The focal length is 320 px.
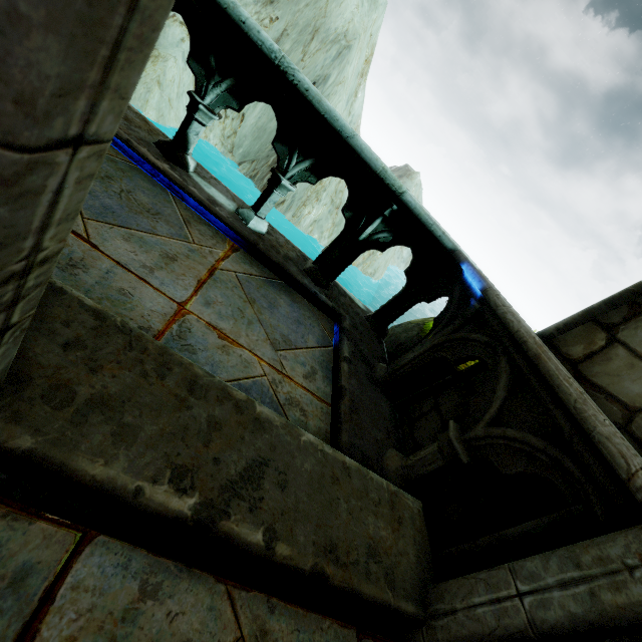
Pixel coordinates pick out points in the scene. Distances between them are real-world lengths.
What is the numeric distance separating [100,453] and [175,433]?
0.82 feet

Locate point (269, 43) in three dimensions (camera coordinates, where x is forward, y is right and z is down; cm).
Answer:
(241, -39, -208)

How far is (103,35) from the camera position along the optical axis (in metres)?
0.38

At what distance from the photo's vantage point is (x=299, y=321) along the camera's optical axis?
3.00 metres

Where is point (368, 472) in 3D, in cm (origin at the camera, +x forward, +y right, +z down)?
(186, 28, 88)

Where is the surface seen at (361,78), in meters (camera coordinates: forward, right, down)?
(23.86, 3.02, -18.01)

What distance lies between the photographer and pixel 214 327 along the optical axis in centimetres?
216

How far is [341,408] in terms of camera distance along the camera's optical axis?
7.88 ft

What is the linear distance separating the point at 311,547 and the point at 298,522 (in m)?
0.11

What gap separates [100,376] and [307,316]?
2127mm

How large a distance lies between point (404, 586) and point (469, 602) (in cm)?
28

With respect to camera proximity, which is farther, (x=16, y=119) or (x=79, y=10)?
(x=16, y=119)

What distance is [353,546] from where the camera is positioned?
1.46 metres

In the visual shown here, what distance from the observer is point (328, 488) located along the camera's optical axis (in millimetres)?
1575

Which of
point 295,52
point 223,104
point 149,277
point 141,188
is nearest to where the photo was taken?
point 149,277

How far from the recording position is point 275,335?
8.50ft

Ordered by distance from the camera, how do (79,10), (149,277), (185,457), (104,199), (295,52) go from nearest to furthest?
(79,10) → (185,457) → (149,277) → (104,199) → (295,52)

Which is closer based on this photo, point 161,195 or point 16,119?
point 16,119

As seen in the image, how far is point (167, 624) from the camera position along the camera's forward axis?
3.13 feet

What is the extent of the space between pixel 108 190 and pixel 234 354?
1497 millimetres

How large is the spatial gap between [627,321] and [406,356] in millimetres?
1526

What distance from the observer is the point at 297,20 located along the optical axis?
19109 millimetres

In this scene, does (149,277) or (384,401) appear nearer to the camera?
(149,277)
